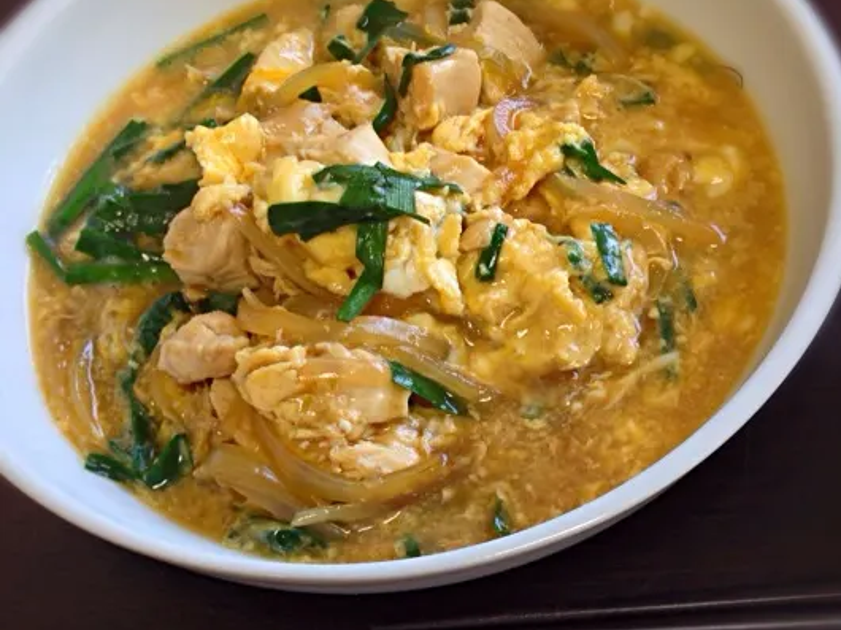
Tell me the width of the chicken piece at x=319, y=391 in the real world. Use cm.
About 2.1 cm
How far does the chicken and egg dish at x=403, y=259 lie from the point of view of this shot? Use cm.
About 37.5 cm
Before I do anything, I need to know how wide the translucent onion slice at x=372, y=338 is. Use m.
About 0.007 m
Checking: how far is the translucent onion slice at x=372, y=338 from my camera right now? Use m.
About 0.370 m
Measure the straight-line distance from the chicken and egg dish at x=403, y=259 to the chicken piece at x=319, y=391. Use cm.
About 3.6 cm
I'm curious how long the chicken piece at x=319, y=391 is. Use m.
About 0.038 m
